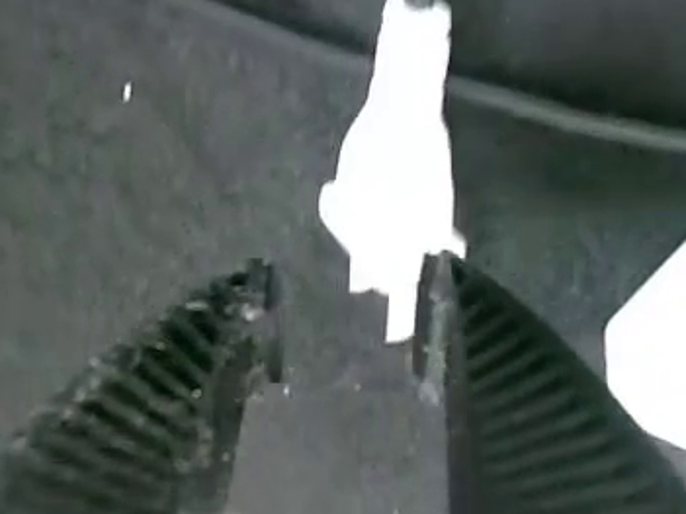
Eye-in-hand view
1. Give an estimate of the distance between the white plug at (397, 171) and the point at (604, 85). In inches, please. Just the number.
1.3
2. What is the distance between the point at (681, 466) and the point at (112, 442), measured point to point (inches)? Just the number.
5.3
3. Now determine: the point at (98, 239) or the white plug at (397, 171), which is farther from the camera?
point at (98, 239)
4. Less than 3 in from the camera: is that where the point at (526, 372) is? Write 1 for yes and 0 for no.
0
